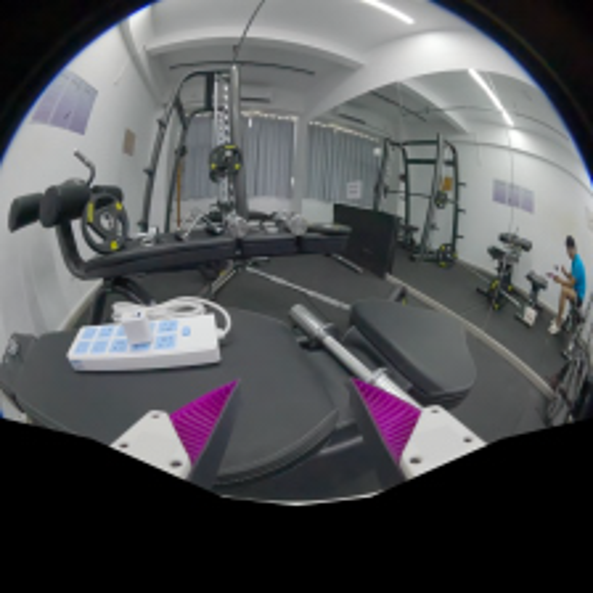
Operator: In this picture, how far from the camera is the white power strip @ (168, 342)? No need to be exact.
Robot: 31 cm
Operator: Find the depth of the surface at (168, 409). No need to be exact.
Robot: 23 cm
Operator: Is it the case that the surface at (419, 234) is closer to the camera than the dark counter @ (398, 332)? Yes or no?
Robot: No
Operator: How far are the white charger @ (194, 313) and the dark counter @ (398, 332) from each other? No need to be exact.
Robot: 40 cm
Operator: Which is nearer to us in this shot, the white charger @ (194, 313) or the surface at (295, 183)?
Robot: The white charger @ (194, 313)
